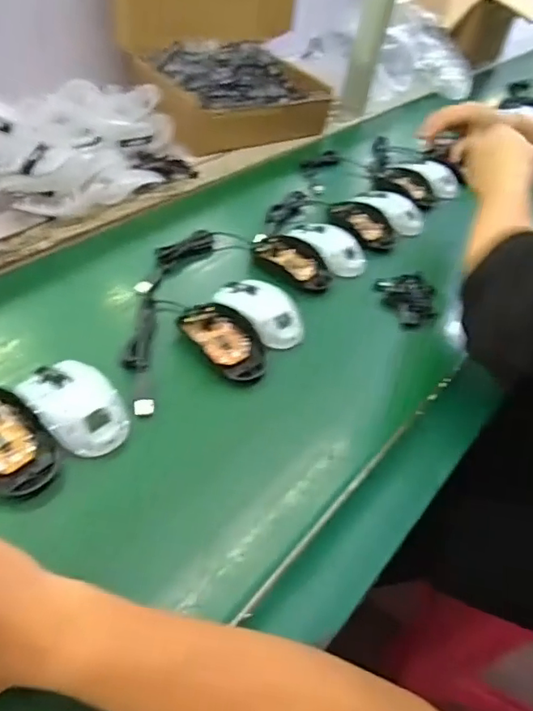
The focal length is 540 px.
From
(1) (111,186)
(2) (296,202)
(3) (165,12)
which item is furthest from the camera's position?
(3) (165,12)

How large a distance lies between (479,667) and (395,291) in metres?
0.74

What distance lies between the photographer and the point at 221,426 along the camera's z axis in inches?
19.46

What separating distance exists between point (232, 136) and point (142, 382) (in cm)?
50.2

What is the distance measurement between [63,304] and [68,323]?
0.02 metres

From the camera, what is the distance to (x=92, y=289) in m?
0.57

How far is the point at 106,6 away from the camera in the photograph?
0.85 m

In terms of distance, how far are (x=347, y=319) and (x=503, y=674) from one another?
0.97 metres

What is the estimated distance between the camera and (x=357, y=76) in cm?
93.9

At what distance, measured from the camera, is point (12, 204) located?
613mm

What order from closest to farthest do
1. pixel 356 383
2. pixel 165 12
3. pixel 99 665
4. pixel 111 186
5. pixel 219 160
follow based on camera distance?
pixel 99 665 → pixel 356 383 → pixel 111 186 → pixel 219 160 → pixel 165 12

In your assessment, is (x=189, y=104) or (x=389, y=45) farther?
(x=389, y=45)

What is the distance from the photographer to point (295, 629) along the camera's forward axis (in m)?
0.36

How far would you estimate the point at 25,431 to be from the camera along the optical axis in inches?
16.75

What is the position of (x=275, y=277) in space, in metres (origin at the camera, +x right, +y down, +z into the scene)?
(0.010, -0.089, 0.619)

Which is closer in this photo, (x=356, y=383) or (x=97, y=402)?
(x=97, y=402)

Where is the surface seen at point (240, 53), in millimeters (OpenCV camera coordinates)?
(-46, -522, 936)

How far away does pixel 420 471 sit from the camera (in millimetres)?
463

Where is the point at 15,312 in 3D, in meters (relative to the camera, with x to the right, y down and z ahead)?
(-0.242, -0.041, 0.523)

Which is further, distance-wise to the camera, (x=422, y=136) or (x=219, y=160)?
(x=422, y=136)

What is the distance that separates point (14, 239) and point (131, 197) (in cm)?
14.9

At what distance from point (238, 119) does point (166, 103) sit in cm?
11.0

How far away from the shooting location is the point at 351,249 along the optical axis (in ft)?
2.15
